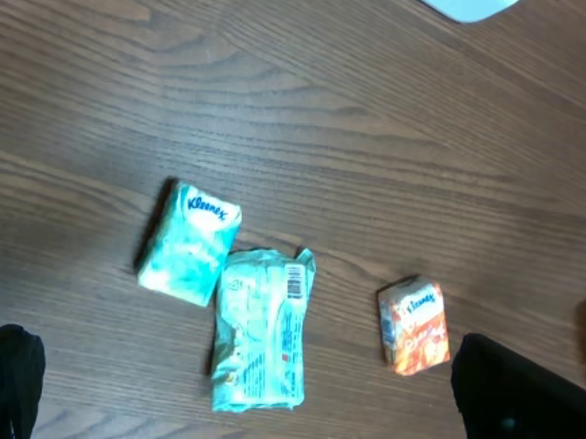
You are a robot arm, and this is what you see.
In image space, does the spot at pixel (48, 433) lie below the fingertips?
yes

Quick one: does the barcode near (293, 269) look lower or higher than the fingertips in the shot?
higher

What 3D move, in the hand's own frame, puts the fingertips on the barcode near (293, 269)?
0.038m to the right; 0.123m down; 0.202m forward

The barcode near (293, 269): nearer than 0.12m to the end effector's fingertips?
no

